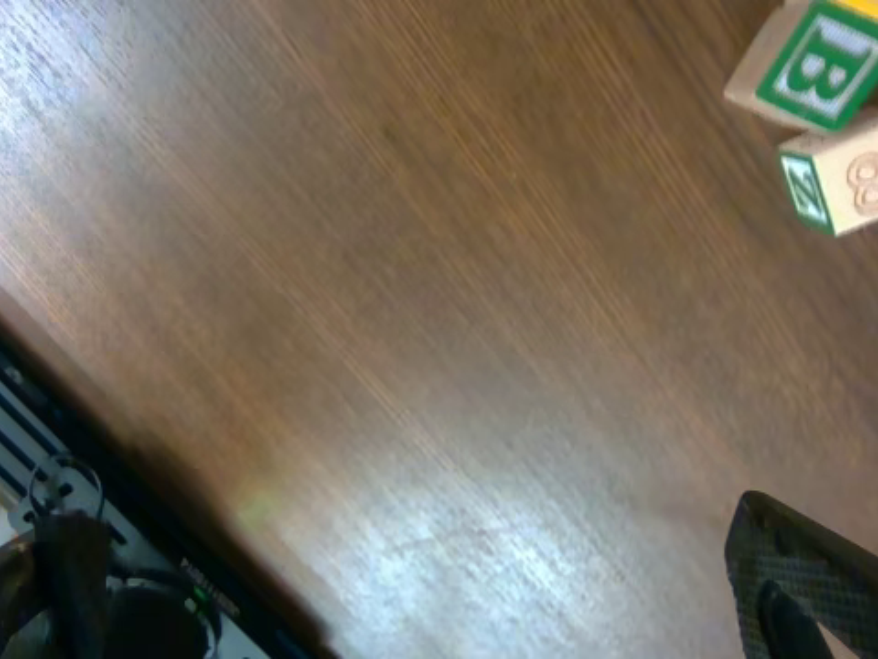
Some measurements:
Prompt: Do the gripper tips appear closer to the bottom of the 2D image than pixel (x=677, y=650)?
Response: no

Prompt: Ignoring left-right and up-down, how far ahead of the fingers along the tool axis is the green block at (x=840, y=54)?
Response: 5.0 inches

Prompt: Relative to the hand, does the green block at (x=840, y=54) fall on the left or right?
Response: right

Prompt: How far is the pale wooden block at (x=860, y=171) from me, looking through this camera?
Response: 7.4 inches

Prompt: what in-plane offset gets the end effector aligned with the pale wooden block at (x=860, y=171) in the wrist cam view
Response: 5.8 inches right and 1.4 inches up

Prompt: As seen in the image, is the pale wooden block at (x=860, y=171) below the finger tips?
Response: no

